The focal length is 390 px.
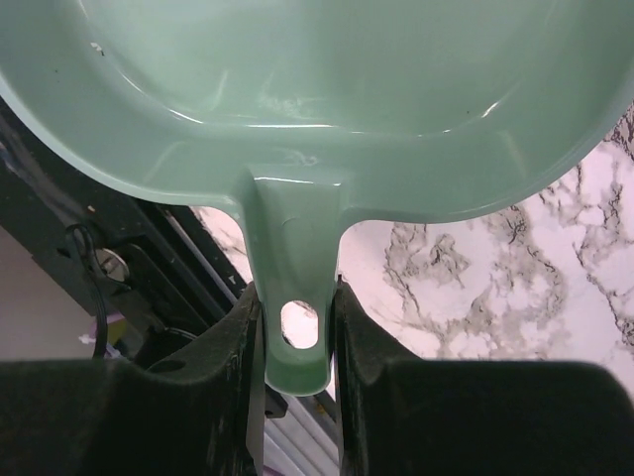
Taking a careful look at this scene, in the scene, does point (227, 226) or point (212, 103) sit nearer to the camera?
point (212, 103)

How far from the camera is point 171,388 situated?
0.04 meters

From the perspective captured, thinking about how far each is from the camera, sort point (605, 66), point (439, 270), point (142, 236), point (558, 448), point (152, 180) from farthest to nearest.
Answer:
point (142, 236) > point (439, 270) > point (152, 180) > point (605, 66) > point (558, 448)

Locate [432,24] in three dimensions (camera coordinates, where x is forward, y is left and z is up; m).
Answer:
(0.096, -0.028, 0.054)

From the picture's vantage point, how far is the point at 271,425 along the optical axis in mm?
364

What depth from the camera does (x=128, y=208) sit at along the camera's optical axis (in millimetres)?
234

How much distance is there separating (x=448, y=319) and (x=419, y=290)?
0.091 feet

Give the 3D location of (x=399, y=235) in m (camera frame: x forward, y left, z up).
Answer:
(0.196, -0.040, 0.002)

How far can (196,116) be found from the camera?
0.377ft

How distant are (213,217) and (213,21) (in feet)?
0.43

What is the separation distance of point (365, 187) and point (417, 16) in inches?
1.74

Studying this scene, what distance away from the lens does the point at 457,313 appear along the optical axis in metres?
0.22

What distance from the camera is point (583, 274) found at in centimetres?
18.2

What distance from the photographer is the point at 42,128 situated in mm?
92

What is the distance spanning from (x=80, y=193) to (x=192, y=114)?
16.3 cm

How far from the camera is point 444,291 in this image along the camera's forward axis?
211mm

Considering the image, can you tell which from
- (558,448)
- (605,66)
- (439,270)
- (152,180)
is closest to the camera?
(558,448)

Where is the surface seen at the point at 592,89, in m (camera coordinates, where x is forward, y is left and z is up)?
(0.082, -0.058, 0.032)

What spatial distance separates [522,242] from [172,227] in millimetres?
196

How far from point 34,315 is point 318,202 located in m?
0.36

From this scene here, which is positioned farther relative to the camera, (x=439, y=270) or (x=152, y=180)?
(x=439, y=270)

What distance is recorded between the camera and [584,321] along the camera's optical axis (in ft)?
0.66

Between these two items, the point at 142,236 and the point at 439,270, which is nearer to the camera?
the point at 439,270
